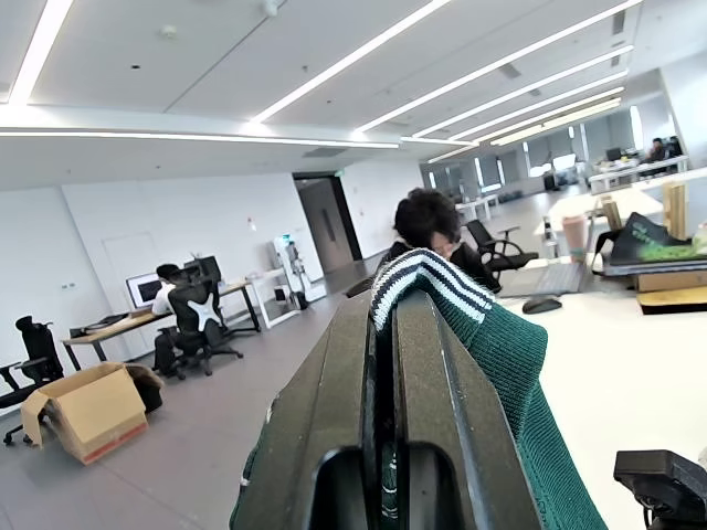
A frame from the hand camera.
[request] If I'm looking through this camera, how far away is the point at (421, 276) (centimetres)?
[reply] 9
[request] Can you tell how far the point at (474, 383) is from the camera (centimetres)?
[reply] 6
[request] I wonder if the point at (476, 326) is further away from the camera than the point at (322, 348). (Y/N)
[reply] Y
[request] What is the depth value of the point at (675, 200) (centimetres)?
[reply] 99
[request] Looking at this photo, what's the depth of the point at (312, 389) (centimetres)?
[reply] 6
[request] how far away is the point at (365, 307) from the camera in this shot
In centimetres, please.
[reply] 8
